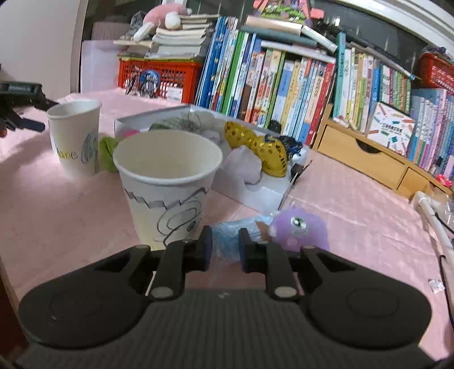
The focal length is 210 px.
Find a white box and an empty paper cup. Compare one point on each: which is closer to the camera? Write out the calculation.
White box: pixel (255, 192), depth ~ 23.3 cm
Empty paper cup: pixel (167, 181), depth ~ 11.0 cm
Compare the depths: 11.0 < 23.3
Closer to the camera: empty paper cup
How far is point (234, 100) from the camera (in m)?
0.573
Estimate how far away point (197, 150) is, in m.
0.161
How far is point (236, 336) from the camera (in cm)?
3.9
